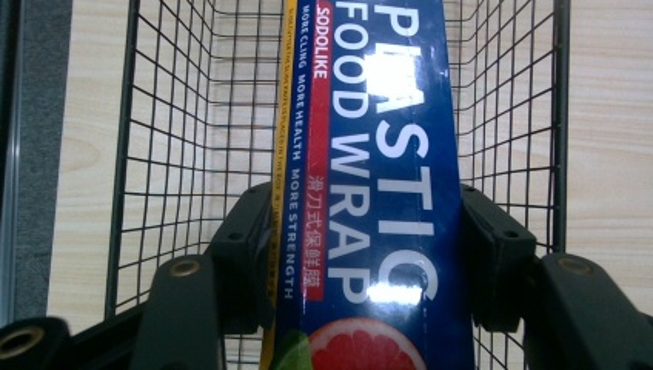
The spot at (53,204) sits 78.9 cm from the camera.
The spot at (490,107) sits 18.9 cm from the camera.
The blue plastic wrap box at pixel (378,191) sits 8.0 cm from the camera.
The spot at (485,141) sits 18.8 cm from the camera.
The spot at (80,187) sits 19.0 cm from the camera.
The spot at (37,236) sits 78.7 cm from the camera.
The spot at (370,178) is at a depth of 8.1 cm.
